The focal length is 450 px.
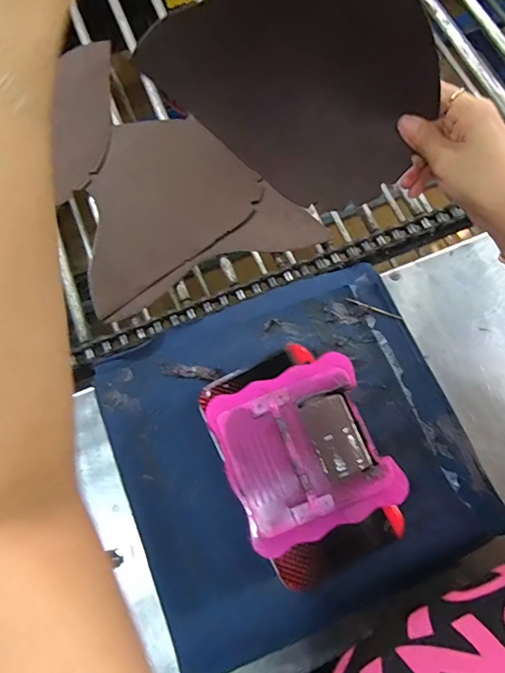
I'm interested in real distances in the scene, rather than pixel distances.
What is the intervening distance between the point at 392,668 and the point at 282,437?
0.134 m

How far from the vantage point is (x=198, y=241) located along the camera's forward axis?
52.1cm

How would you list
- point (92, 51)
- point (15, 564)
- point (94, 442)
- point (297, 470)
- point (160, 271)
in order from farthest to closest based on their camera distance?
1. point (92, 51)
2. point (160, 271)
3. point (94, 442)
4. point (297, 470)
5. point (15, 564)

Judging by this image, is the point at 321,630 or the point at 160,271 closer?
the point at 321,630

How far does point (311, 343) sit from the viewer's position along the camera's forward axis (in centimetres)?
45.0

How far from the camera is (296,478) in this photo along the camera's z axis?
0.293 metres

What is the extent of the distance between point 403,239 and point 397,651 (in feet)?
1.309

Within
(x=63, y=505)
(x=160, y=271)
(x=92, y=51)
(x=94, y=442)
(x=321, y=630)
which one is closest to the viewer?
(x=63, y=505)

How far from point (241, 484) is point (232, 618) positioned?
170 mm

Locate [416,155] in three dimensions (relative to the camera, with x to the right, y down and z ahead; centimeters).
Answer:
(13.1, -14.5, 36.3)

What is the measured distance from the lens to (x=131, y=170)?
1.800 feet

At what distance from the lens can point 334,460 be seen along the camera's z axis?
0.298m

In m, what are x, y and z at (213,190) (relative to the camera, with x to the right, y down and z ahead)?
(-0.047, -0.175, 0.543)

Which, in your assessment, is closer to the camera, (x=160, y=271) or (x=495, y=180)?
(x=495, y=180)

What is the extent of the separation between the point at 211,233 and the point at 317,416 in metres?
0.294

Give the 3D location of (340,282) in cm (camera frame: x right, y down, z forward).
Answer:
(9.2, -5.7, 47.4)

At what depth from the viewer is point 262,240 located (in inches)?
20.05

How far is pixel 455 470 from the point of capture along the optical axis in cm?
41.5

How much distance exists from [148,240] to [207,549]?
331mm

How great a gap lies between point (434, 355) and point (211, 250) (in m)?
0.261

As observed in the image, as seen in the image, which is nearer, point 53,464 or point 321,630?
point 53,464

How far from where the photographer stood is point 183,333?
461mm

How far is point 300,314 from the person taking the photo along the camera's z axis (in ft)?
1.515
